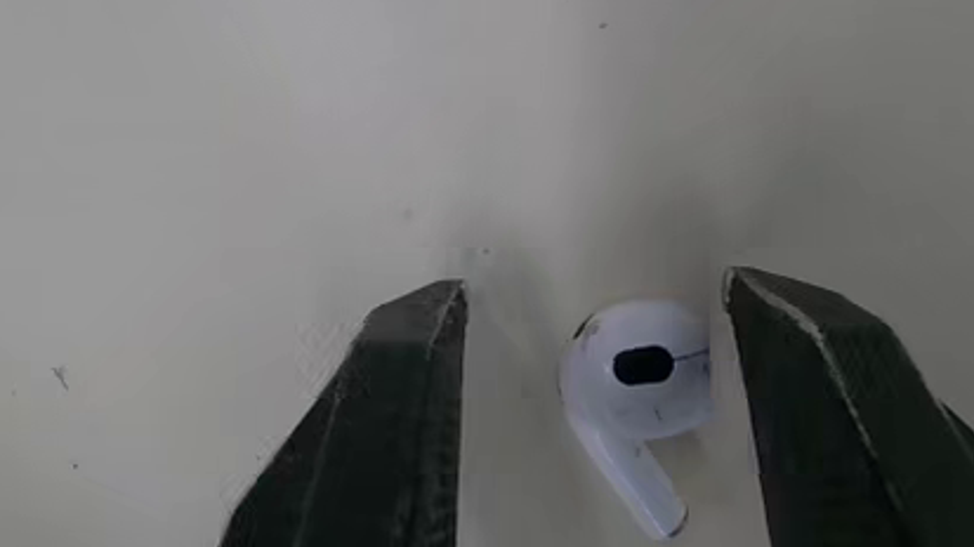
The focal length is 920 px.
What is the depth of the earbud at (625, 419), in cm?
10.7
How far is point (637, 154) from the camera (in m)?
0.105
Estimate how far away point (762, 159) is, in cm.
10.4
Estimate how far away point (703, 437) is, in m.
0.109
